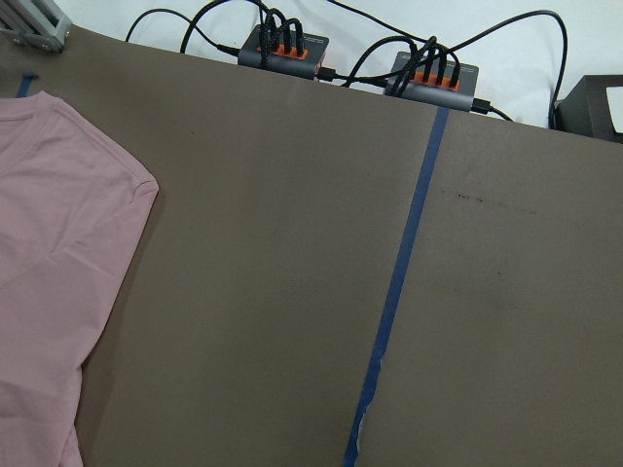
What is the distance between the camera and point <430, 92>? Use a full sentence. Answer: The distance from the camera to point <430, 92> is 48 cm.
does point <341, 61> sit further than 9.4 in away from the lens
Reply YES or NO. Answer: YES
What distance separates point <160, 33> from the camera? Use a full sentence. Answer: From where the picture was taken, point <160, 33> is about 58 cm away.
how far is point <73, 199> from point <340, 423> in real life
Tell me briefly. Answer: Straight-line distance, point <340, 423> to point <73, 199>: 31 cm.
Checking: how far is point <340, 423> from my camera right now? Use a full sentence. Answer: Looking through the camera, point <340, 423> is about 35 cm away.
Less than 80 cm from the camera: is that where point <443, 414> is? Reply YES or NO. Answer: YES
